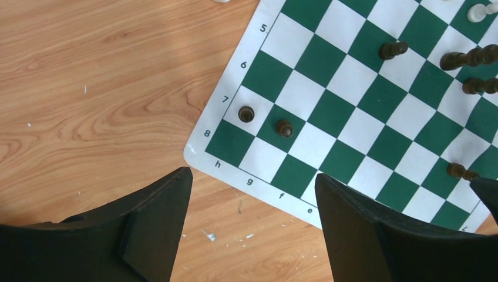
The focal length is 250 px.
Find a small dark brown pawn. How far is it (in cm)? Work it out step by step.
Location: (391, 49)
Endpoints: (378, 54), (407, 44)
Apparent span = √((407 − 378)² + (54 − 44)²) = 31 px
Physical span ≈ 2.6 cm
Depth = focal length × physical span / apparent span = 250 × 2.6 / 31 = 21.0 cm
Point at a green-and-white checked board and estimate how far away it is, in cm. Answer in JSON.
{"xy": [384, 117], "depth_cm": 25.8}
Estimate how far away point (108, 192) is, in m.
0.26
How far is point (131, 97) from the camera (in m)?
0.24
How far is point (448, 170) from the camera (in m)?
0.27
